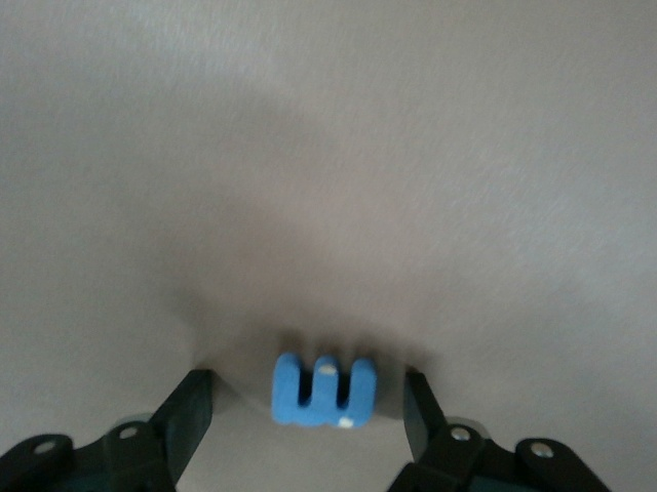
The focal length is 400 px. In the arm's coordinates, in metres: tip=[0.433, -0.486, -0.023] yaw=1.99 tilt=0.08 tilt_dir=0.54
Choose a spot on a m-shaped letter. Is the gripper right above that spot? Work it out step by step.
M-shaped letter: pixel (325, 391)
Where the gripper would land: (306, 400)
Offset right in the image ≈ 0.009 m
Offset up in the image ≈ 0.017 m
Image right, in the arm's axes = (cos(yaw), sin(yaw)) = (cos(1.99), sin(1.99)) = (-0.407, 0.913)
Image up, in the arm's axes = (-sin(yaw), cos(yaw)) = (-0.913, -0.407)
Move = offset right × image right + offset up × image up = 0.009 × (-0.407, 0.913) + 0.017 × (-0.913, -0.407) = (-0.019, 0.001) m
Target = tip + move = (0.433, -0.486) + (-0.019, 0.001) = (0.414, -0.485) m
Distance to move = √((-0.019)² + 0.001²) = 0.019 m
Lined up (within 0.02 m)? 0.019 < 0.02, so yes
